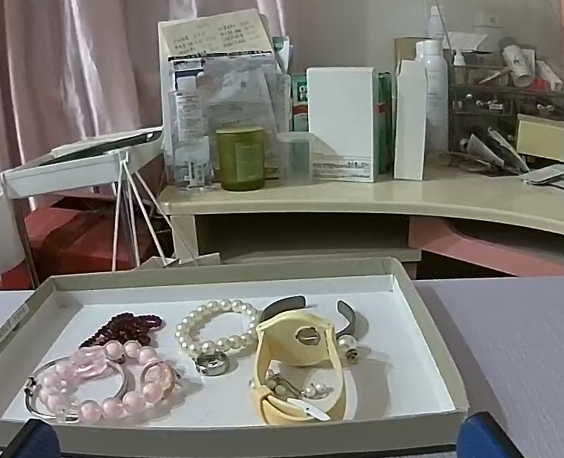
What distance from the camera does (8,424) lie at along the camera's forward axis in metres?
0.208

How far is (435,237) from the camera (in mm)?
707

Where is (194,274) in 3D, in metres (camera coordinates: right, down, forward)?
(-0.071, 0.036, 0.384)

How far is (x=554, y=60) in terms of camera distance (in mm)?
943

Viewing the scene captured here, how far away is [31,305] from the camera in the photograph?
345mm

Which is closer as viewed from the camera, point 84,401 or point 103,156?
point 84,401

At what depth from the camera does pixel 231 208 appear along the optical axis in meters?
0.685

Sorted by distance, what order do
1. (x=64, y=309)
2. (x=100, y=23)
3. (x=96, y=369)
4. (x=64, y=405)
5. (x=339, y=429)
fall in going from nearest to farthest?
(x=339, y=429)
(x=64, y=405)
(x=96, y=369)
(x=64, y=309)
(x=100, y=23)

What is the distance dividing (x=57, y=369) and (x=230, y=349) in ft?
0.387

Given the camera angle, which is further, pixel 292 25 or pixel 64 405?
pixel 292 25

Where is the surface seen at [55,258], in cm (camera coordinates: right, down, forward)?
(-36.1, 4.1, 70.6)

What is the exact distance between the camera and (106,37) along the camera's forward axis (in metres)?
0.923

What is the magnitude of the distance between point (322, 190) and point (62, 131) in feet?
2.179

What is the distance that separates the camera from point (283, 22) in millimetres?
921

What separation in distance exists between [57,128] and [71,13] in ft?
0.895

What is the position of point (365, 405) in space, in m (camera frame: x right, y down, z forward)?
(0.047, 0.097, 0.251)

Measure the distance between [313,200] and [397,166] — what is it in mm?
179

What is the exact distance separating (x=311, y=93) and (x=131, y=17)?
501 mm

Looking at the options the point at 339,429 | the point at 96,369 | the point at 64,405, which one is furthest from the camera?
the point at 96,369

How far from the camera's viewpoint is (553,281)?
383mm

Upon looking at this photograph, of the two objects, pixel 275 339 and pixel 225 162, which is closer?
pixel 275 339

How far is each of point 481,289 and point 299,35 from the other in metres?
0.742

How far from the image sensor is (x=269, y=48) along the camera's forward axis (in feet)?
2.725
